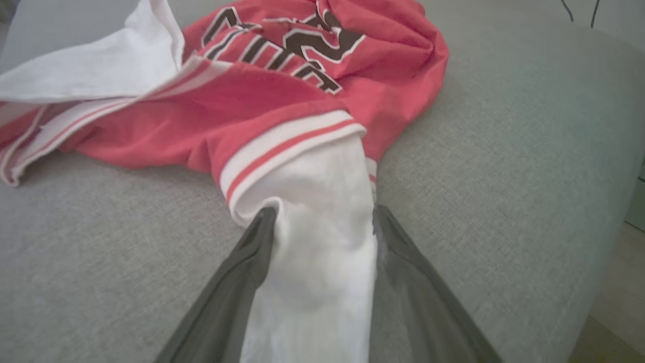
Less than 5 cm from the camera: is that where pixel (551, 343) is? No.
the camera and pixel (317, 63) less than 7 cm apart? No.
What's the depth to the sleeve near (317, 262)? About 10.5 cm.
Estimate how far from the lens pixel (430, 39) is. About 19.0 cm.
